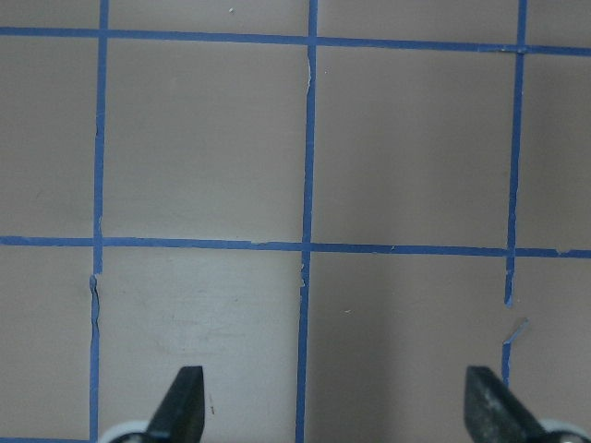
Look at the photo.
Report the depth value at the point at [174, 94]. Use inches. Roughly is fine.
19 inches from the camera.

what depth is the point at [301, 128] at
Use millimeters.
It's about 498 millimeters away.

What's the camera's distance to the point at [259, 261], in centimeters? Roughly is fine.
The depth is 50 centimeters.

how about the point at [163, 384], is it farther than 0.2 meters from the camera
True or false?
true

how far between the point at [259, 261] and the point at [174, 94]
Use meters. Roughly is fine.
My estimate is 0.22 meters.

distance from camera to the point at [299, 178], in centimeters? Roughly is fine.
The camera is 50 centimeters from the point at [299, 178].

